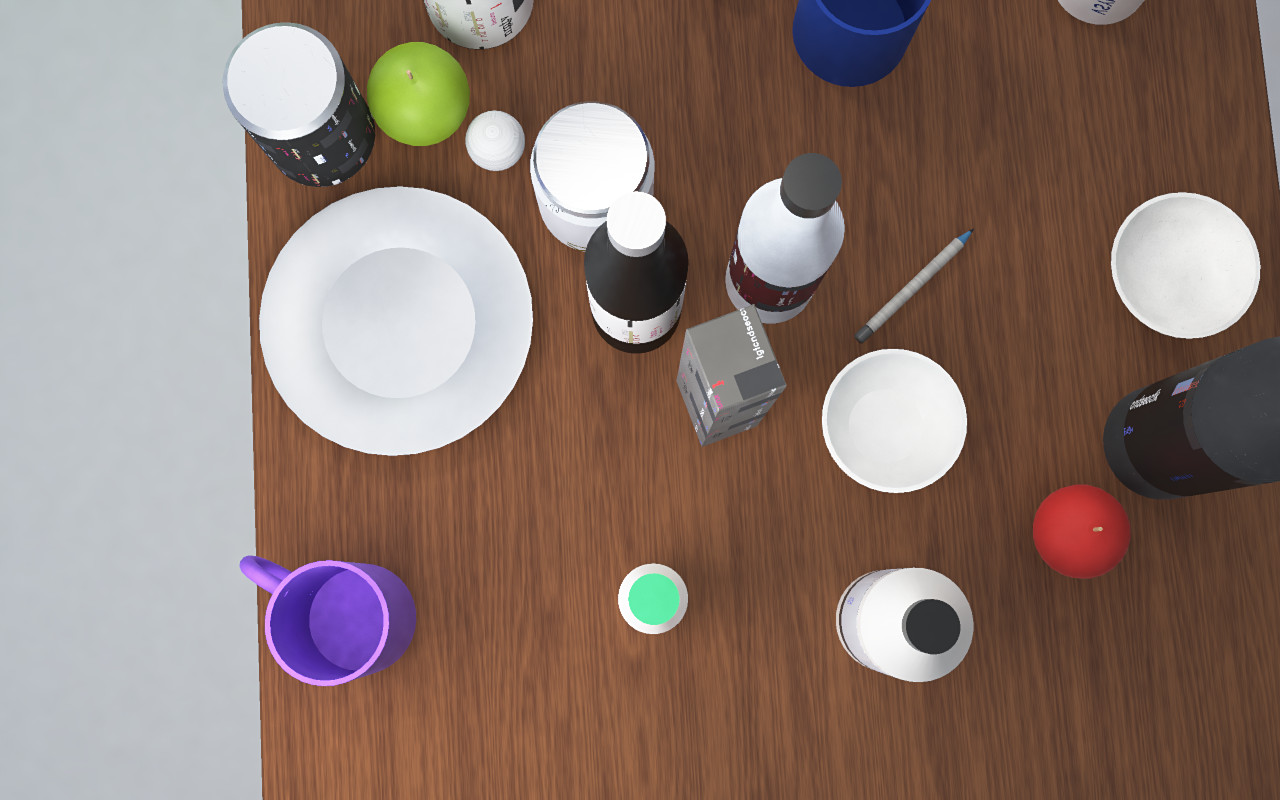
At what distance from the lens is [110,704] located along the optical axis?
178.8 cm

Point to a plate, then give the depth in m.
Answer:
[396, 321], 0.937 m

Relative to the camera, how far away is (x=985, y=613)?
0.917m

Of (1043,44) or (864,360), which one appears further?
(1043,44)

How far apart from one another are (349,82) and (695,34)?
0.807 feet

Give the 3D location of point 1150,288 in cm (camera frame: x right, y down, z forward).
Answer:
(34.2, -7.5, 94.2)

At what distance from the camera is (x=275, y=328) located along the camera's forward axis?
92.7cm

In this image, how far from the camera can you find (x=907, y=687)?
91.0cm

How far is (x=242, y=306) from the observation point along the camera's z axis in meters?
1.857

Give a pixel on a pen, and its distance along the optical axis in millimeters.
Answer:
(912, 287), 937 millimeters

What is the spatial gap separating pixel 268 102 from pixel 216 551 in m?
1.086

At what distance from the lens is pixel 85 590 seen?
180.7 centimetres

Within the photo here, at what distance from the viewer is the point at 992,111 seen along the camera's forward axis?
0.962 metres

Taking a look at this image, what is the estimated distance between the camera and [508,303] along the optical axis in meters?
0.931

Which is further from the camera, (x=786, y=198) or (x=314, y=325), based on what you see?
(x=314, y=325)

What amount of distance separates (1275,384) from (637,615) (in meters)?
0.366

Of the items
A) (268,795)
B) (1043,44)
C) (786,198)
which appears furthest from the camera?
(1043,44)

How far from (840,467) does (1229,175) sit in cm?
34.2

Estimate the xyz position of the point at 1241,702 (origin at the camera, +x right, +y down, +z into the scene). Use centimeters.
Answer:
(38.9, 19.6, 91.0)
